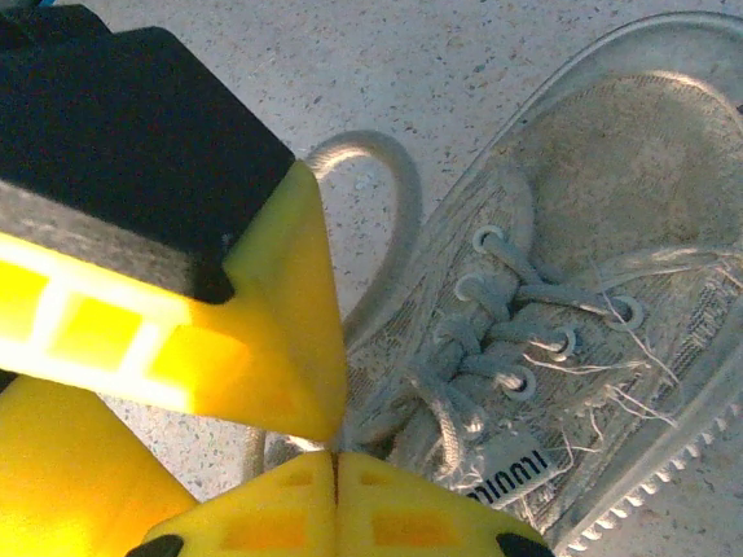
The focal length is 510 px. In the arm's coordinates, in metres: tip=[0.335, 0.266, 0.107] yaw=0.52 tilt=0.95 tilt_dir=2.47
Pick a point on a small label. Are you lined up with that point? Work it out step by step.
Small label: pixel (517, 464)
Going straight down, the gripper lands at: (468, 490)
Gap right in the picture ~ 0.024 m
Gap up in the picture ~ 0.004 m
Picture right, in the arm's axes = (cos(yaw), sin(yaw)) = (cos(0.52), sin(0.52)) = (0.868, 0.497)
Picture up, in the arm's axes = (-sin(yaw), cos(yaw)) = (-0.497, 0.868)
Move = gap right * picture right + gap up * picture up = 0.024 * (0.868, 0.497) + 0.004 * (-0.497, 0.868) = (0.019, 0.015) m
Target = tip + move = (0.335, 0.266) + (0.019, 0.015) = (0.354, 0.281) m
Distance to move = sqrt(0.019**2 + 0.015**2) = 0.024 m
Lined up (within 0.02 m)? 0.024 >= 0.02, so no
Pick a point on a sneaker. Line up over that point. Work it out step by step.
Sneaker: pixel (552, 369)
Going straight down, the gripper lands at: (468, 490)
Gap right in the picture ~ 0.035 m
Gap up in the picture ~ 0.026 m
Picture right, in the arm's axes = (cos(yaw), sin(yaw)) = (cos(0.52), sin(0.52)) = (0.868, 0.497)
Picture up, in the arm's axes = (-sin(yaw), cos(yaw)) = (-0.497, 0.868)
Move = gap right * picture right + gap up * picture up = 0.035 * (0.868, 0.497) + 0.026 * (-0.497, 0.868) = (0.017, 0.040) m
Target = tip + move = (0.335, 0.266) + (0.017, 0.040) = (0.352, 0.306) m
Distance to move = sqrt(0.017**2 + 0.040**2) = 0.043 m
Lined up already (within 0.02 m)? 0.043 >= 0.02, so no
